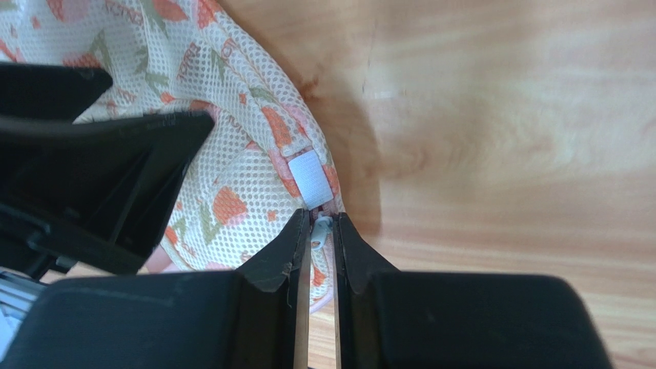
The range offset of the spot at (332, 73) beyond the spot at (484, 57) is 3.1 cm.
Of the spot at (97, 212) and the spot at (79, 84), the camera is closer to the spot at (97, 212).
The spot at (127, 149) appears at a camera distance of 13.5 cm.
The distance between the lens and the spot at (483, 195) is 15.2 cm.
